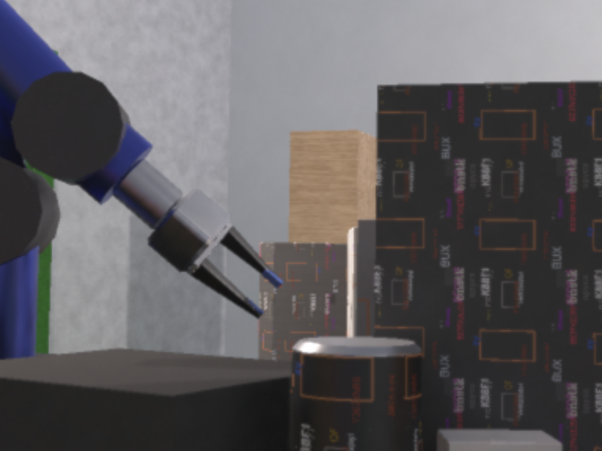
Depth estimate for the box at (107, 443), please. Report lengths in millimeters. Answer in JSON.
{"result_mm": 611}
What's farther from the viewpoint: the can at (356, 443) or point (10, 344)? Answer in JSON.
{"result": "point (10, 344)"}
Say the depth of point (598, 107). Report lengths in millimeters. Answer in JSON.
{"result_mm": 639}
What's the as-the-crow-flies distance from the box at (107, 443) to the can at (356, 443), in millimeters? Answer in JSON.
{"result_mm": 139}
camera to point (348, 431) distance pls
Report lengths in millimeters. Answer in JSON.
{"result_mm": 589}
